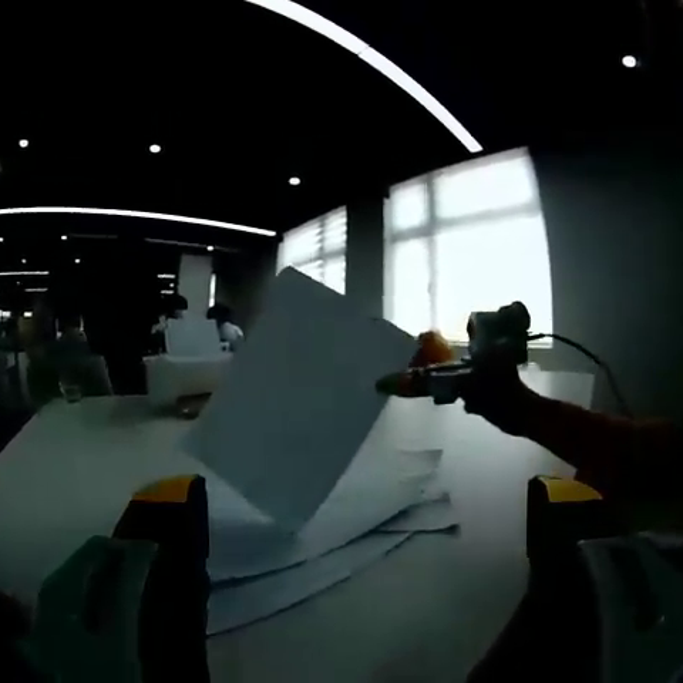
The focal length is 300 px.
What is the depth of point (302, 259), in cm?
448.1
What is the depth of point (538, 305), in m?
2.055
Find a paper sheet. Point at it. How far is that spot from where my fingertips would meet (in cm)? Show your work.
Where the fingertips would meet: at (353, 457), depth ≈ 12.4 cm
Paper sheet: at (300, 401), depth ≈ 33.2 cm
Forward = object depth - fingertip depth = 33.2 - 12.4 = 20.8 cm
Right of the fingertips ≈ -6.4 cm
Down from the fingertips ≈ 1.8 cm
Total distance = sqrt(forward^2 + right^2 + down^2) = sqrt(20.8^2 + (-6.4)^2 + 1.8^2) = 21.8 cm
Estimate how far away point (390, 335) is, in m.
0.365
